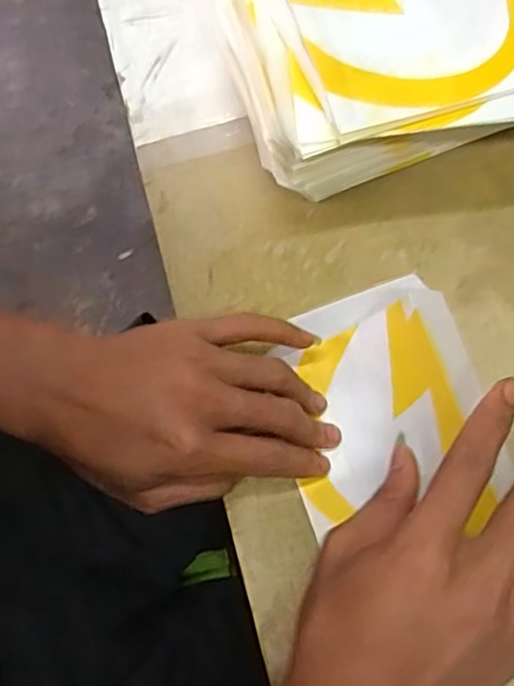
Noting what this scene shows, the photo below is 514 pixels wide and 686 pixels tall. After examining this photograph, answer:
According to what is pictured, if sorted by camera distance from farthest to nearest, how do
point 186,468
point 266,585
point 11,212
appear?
point 11,212 → point 266,585 → point 186,468

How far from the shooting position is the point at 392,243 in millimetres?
374

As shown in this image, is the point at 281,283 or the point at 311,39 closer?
the point at 311,39

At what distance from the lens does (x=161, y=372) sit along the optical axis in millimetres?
309

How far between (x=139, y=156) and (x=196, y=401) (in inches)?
7.32

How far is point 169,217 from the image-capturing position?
1.296ft

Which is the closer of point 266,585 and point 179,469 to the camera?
point 179,469

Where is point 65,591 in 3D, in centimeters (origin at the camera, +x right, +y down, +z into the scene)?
(-11.8, 15.3, 41.5)

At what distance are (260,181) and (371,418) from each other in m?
0.159

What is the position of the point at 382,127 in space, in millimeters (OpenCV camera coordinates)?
(61, -105, 300)

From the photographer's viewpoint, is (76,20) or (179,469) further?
(76,20)

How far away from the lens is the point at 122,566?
1.497ft

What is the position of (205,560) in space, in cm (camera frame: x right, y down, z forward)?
(-4.2, 18.0, 55.0)

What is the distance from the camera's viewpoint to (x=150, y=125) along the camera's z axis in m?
0.410

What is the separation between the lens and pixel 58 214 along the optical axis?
3.812ft

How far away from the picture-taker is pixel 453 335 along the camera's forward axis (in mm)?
322

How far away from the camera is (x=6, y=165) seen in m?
1.184

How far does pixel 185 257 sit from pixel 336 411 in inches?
5.08

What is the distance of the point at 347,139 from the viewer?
30.4cm

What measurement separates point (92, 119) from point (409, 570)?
112.7 centimetres

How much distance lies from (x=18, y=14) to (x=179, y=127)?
1.070 m

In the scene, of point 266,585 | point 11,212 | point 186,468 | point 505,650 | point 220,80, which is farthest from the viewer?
point 11,212
